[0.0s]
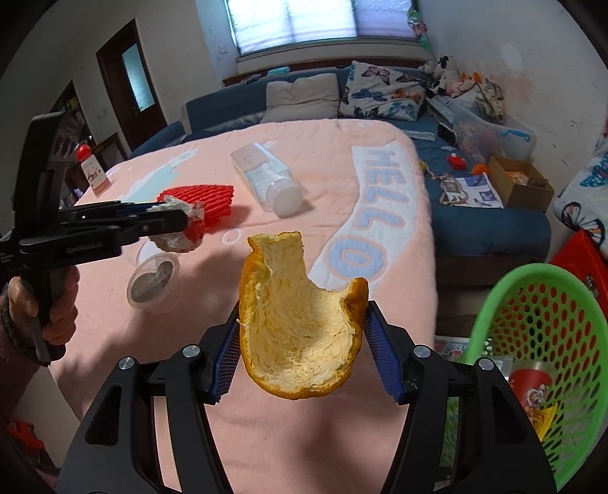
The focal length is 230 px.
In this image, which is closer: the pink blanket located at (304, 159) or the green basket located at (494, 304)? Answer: The green basket
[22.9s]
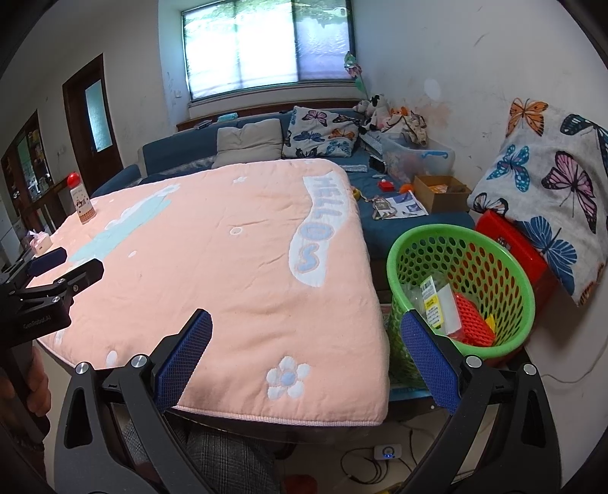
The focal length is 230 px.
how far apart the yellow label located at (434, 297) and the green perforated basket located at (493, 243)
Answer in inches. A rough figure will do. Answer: 7 in
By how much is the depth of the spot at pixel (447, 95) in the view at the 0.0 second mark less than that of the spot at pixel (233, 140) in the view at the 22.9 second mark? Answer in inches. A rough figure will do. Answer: 28 in
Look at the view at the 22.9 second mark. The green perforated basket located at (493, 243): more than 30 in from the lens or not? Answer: Nope
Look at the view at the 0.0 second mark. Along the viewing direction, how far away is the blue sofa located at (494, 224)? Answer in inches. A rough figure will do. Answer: 23 in
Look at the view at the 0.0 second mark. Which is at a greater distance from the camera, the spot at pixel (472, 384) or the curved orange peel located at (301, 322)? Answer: The curved orange peel located at (301, 322)
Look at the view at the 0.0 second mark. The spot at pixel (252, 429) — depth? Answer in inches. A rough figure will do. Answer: 5 in
